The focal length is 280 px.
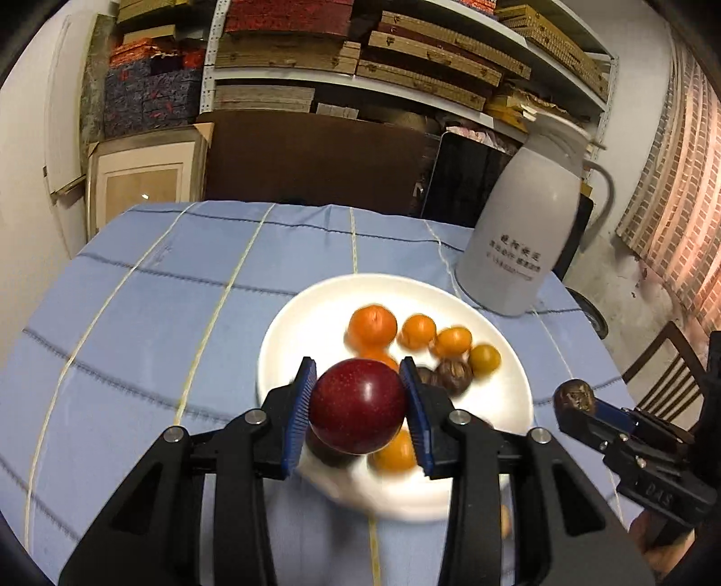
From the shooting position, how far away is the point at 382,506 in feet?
0.451

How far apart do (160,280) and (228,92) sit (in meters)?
0.934

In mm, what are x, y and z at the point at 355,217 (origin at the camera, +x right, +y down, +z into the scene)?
(-1, -152, 513)

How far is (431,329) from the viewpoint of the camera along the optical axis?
0.271 meters

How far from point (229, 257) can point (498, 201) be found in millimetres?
379

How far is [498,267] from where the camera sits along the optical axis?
0.348 metres

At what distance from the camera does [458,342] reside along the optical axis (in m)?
0.263

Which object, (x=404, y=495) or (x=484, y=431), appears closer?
(x=484, y=431)

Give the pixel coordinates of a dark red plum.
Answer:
(358, 413)

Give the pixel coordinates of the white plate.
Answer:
(509, 397)

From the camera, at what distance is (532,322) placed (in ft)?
1.260

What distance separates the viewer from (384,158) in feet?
3.194

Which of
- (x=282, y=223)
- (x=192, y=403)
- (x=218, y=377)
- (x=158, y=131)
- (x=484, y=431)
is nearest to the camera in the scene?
(x=484, y=431)

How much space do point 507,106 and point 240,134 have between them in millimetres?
1101

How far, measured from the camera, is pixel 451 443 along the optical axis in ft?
0.223

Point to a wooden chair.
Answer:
(673, 337)

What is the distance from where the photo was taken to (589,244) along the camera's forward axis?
1.103 m

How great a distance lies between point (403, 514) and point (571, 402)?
129 millimetres

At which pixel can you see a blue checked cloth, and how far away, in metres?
(144,325), 0.236 metres

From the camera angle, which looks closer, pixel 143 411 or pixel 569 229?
pixel 143 411

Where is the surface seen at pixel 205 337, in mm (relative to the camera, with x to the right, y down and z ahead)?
(-152, 41, 249)
